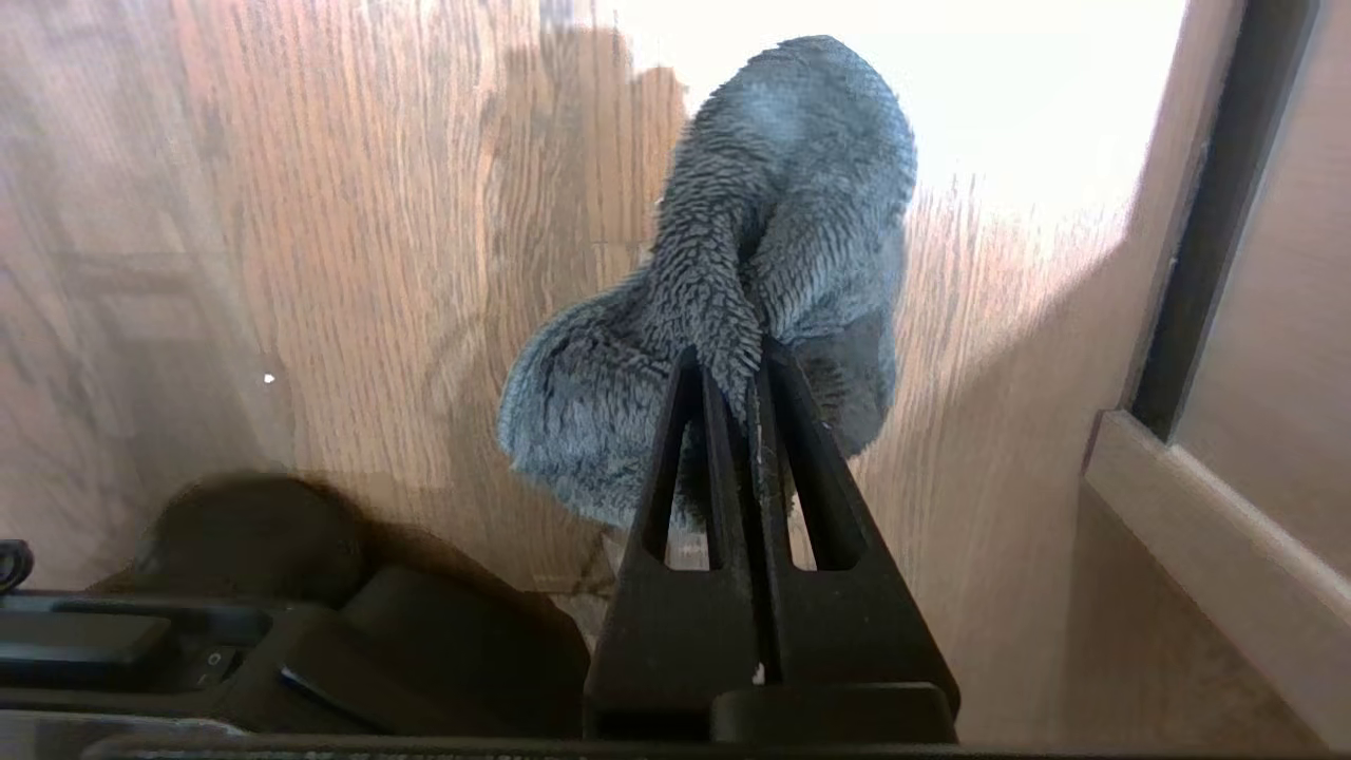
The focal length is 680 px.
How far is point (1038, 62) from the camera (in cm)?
40.8
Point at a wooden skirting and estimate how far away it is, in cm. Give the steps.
Position in the image: (1214, 550)
Opposite edges: (1199, 607), (1283, 528)
Size in the image = sqrt((1283 - 1199)^2 + (607 - 528)^2) = 115 px
Real size: about 6.5 cm
Distance from the camera = focal length * real size / size in the image = 680 * 6.5 / 115 = 38.4 cm
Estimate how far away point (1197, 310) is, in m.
0.42
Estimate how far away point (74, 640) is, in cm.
34.4
